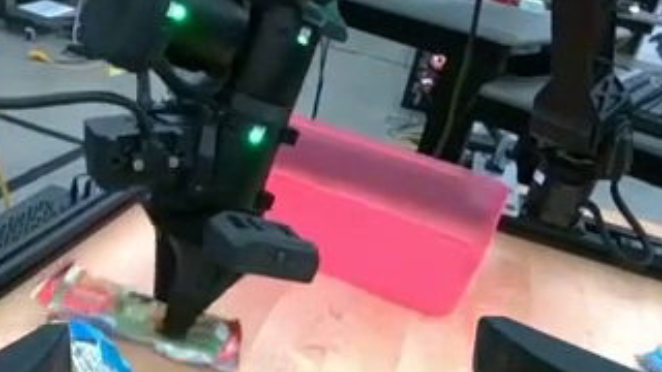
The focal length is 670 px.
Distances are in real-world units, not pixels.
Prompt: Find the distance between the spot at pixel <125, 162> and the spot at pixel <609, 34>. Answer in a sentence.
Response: The 3D distance between the spot at pixel <125, 162> and the spot at pixel <609, 34> comes to 18.1 in.

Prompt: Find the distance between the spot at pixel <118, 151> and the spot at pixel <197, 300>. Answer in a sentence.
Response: The 3D distance between the spot at pixel <118, 151> and the spot at pixel <197, 300> comes to 4.3 in.

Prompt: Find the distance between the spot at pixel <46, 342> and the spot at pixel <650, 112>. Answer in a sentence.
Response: The 3D distance between the spot at pixel <46, 342> and the spot at pixel <650, 112> comes to 42.6 in.

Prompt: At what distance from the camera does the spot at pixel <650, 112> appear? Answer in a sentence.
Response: The camera's distance to the spot at pixel <650, 112> comes out to 41.3 in.

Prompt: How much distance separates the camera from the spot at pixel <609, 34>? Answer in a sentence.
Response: The z-distance from the camera to the spot at pixel <609, 34> is 24.8 in.

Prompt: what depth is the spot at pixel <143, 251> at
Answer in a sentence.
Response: Seen from the camera, the spot at pixel <143, 251> lies at a depth of 20.2 in.

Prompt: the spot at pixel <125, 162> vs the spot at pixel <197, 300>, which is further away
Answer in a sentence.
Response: In terms of distance to the camera, between the spot at pixel <125, 162> and the spot at pixel <197, 300> the larger belongs to the spot at pixel <197, 300>.

